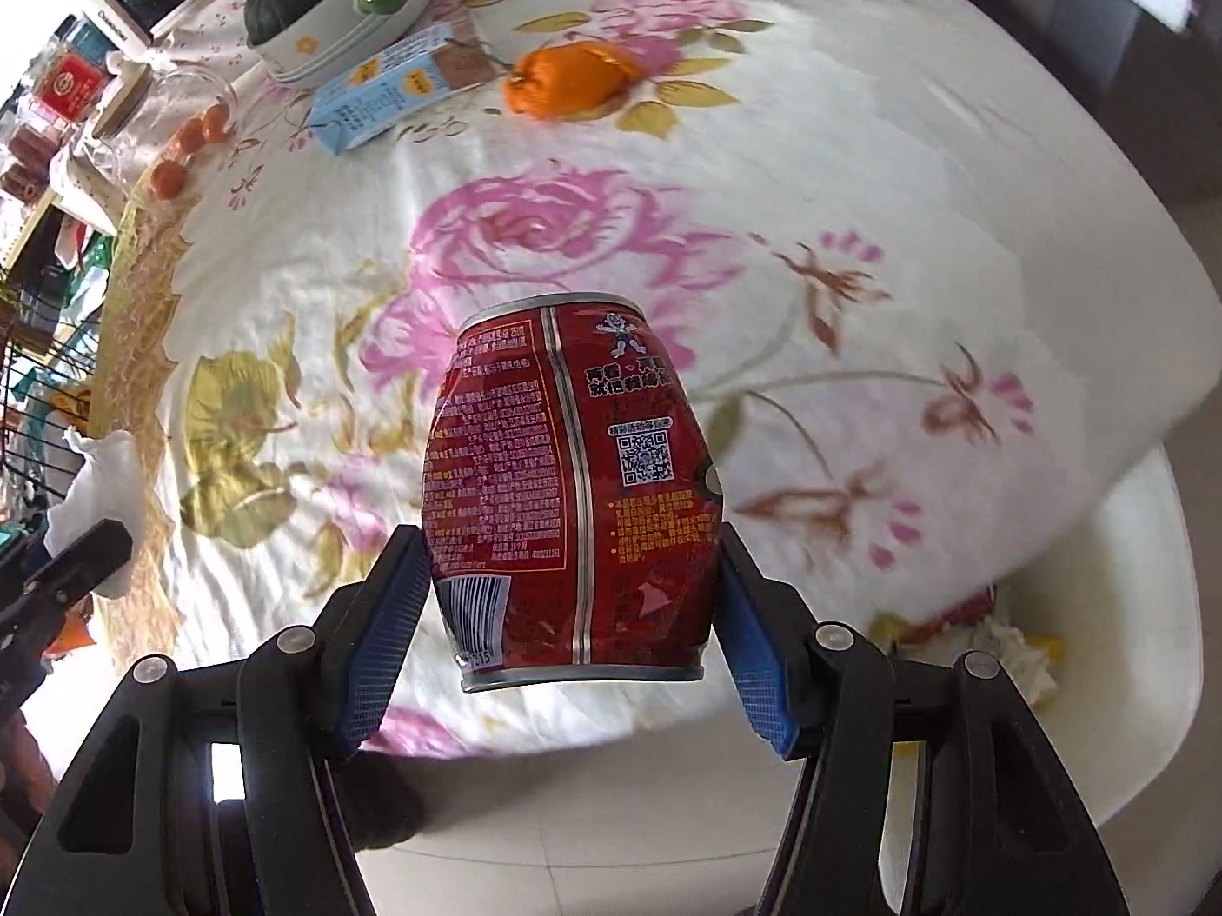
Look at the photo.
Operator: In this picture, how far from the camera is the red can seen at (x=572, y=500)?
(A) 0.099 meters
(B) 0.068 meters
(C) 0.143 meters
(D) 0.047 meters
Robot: A
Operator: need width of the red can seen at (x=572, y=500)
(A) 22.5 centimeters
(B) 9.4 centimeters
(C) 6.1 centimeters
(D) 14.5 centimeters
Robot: C
